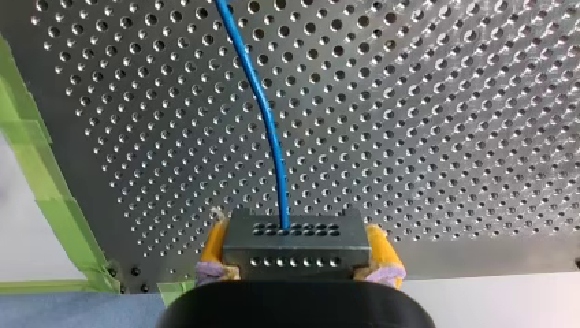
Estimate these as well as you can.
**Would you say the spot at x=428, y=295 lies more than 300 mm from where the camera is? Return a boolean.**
True

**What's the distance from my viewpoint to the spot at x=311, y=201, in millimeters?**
417 mm.

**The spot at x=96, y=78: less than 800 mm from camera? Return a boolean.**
True

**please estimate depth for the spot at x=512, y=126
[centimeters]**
36.0 cm.

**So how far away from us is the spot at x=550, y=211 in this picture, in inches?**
16.3 in.

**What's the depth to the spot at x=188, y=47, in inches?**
12.9 in.

